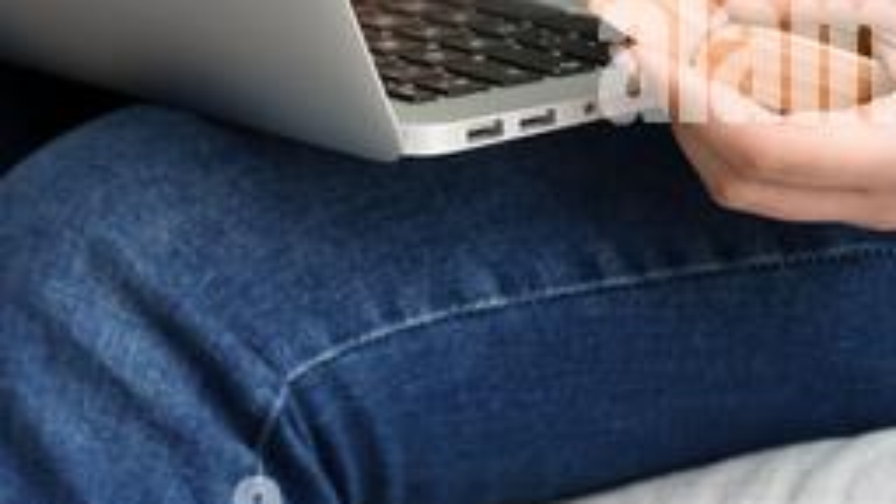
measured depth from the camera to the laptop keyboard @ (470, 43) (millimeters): 953
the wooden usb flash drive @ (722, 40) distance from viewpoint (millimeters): 857
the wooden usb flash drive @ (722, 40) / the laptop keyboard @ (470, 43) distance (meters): 0.117
